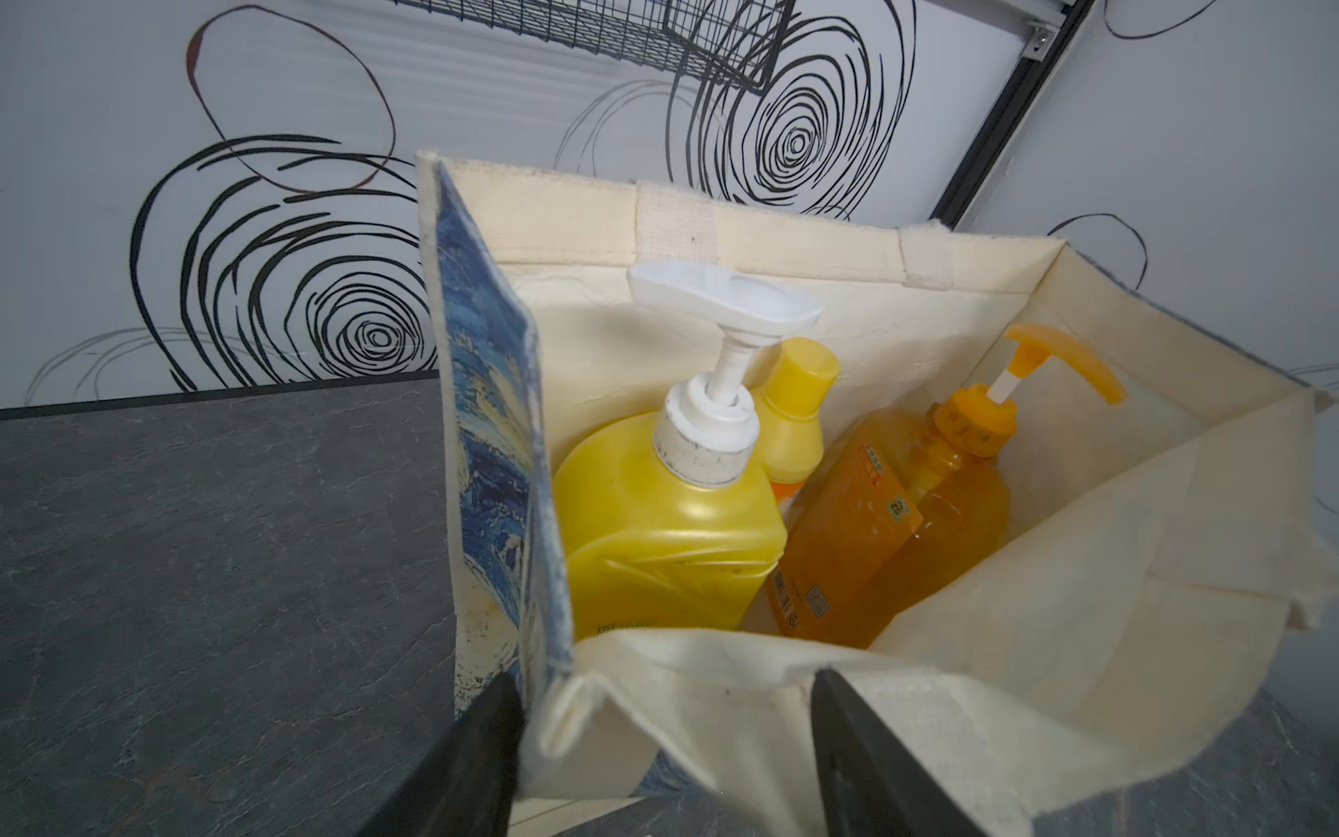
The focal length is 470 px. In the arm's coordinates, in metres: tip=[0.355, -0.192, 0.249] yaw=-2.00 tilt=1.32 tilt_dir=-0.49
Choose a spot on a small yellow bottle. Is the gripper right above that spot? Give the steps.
Small yellow bottle: at (793, 427)
Where the gripper would land: below the picture
Offset right in the picture ≈ 0.071 m
Offset up in the picture ≈ 0.127 m
Picture right, in the arm's axes = (cos(yaw), sin(yaw)) = (cos(-2.00), sin(-2.00)) = (-0.416, -0.909)
Picture up, in the arm's axes = (-sin(yaw), cos(yaw)) = (0.909, -0.416)
Move = offset right * picture right + offset up * picture up = 0.071 * (-0.416, -0.909) + 0.127 * (0.909, -0.416) = (0.086, -0.117) m
New position = tip + move = (0.355, -0.192) + (0.086, -0.117) = (0.441, -0.309) m
Length of the move = sqrt(0.086^2 + (-0.117)^2) = 0.145 m
Lined up (within 0.02 m)? 0.145 >= 0.02, so no
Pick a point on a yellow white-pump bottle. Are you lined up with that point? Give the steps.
Yellow white-pump bottle: at (667, 522)
Where the gripper would land: below the picture
Offset right in the picture ≈ 0.008 m
Offset up in the picture ≈ 0.062 m
Picture right, in the arm's axes = (cos(yaw), sin(yaw)) = (cos(-2.00), sin(-2.00)) = (-0.416, -0.909)
Picture up, in the arm's axes = (-sin(yaw), cos(yaw)) = (0.909, -0.416)
Move = offset right * picture right + offset up * picture up = 0.008 * (-0.416, -0.909) + 0.062 * (0.909, -0.416) = (0.053, -0.033) m
New position = tip + move = (0.355, -0.192) + (0.053, -0.033) = (0.408, -0.225) m
Length of the move = sqrt(0.053^2 + (-0.033)^2) = 0.062 m
Lined up (within 0.02 m)? 0.062 >= 0.02, so no
